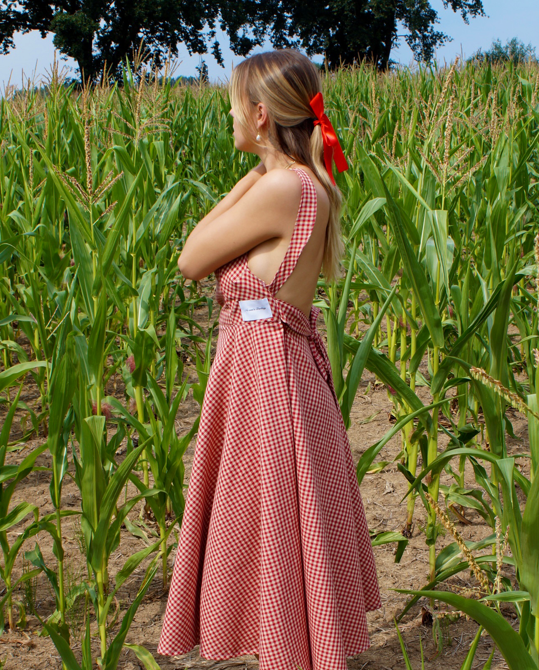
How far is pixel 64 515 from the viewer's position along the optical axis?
166 centimetres

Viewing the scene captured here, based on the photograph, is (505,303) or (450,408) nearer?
(505,303)

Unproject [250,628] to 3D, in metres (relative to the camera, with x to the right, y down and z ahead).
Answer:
(-0.04, 0.67, 1.46)

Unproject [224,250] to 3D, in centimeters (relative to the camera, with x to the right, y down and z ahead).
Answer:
(-10, -19, 140)

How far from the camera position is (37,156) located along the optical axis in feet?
15.3

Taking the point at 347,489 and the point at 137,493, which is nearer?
the point at 347,489

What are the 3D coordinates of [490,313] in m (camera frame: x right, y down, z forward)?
(0.55, -0.05, 1.59)

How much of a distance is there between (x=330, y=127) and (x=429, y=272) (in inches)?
33.0

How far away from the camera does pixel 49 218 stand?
3.40 m

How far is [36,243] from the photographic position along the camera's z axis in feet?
10.7

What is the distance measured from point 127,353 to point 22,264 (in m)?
0.98

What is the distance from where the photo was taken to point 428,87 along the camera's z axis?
784cm

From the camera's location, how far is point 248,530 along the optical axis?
141cm

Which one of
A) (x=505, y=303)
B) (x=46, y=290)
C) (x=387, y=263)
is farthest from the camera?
(x=46, y=290)

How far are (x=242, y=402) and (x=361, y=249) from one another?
3.73 metres

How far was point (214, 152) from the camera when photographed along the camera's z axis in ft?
19.4

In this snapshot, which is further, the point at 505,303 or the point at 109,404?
the point at 109,404

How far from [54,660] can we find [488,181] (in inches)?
111

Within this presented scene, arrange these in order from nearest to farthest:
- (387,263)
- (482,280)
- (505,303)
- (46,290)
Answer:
(505,303), (482,280), (387,263), (46,290)

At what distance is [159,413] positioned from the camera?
199cm

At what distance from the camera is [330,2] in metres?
30.2

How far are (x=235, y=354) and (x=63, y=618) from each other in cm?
75

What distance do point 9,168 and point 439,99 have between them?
3.05 m
